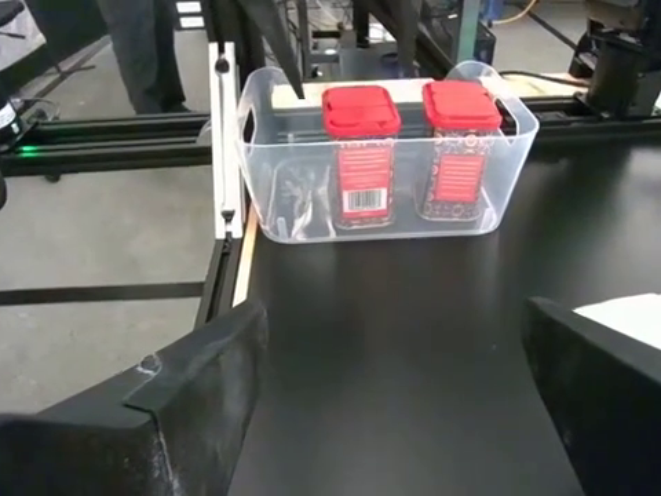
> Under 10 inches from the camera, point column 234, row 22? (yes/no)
no
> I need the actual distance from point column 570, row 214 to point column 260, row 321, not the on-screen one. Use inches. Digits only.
12.2
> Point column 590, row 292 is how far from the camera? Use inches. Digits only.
10.7
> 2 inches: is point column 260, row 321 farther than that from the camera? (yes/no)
yes
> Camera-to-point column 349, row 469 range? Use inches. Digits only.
7.9
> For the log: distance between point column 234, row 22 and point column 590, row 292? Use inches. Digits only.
12.5
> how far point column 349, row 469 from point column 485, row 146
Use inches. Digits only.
7.8
